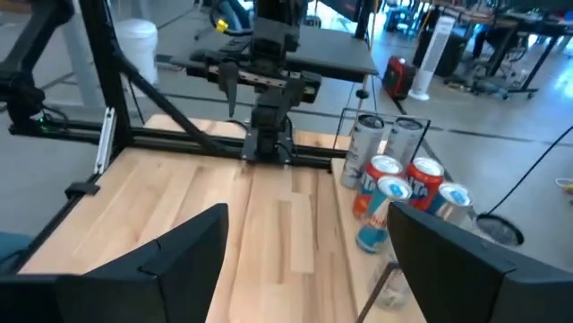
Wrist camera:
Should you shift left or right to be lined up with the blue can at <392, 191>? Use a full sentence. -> To reach the blue can at <392, 191>, the hand has to go right.
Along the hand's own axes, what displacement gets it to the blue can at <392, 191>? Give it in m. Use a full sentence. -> Using the gripper's own axes, the move from the fingertips to the blue can at <392, 191> is 0.151 m right, 0.137 m down and 0.294 m forward.
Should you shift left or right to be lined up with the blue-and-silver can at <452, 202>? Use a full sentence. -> To reach the blue-and-silver can at <452, 202>, the hand has to go right.
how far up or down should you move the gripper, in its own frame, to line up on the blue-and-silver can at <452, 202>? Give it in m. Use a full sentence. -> In the gripper's frame, the vertical correction needed to align with the blue-and-silver can at <452, 202> is 0.152 m down.
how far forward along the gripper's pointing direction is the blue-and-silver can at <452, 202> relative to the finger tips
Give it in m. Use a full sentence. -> Along the gripper's pointing direction, the blue-and-silver can at <452, 202> lies ahead of the fingertips by 0.288 m.
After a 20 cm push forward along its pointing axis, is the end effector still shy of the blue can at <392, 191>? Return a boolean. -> true
